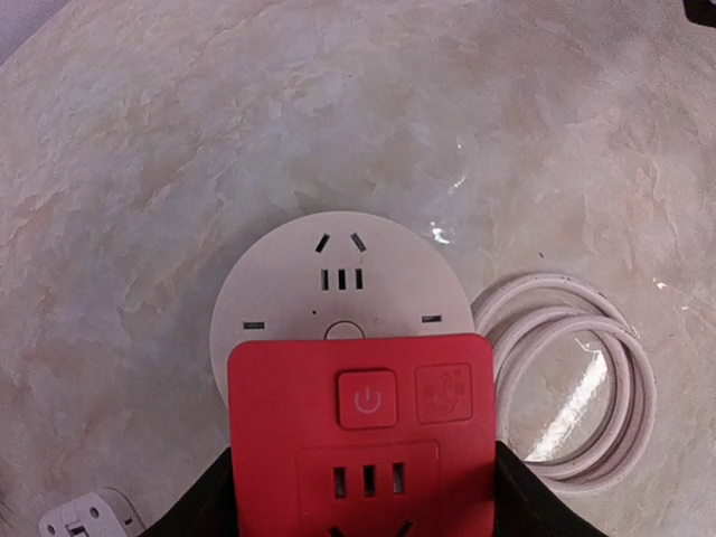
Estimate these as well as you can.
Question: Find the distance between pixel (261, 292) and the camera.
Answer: 14.3 centimetres.

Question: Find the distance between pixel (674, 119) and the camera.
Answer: 20.9 centimetres.

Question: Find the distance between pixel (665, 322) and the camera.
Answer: 17.4 centimetres.

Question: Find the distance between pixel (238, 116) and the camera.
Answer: 20.3 centimetres.

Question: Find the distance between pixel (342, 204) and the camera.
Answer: 19.0 centimetres.

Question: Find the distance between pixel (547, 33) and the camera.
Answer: 22.4 centimetres.

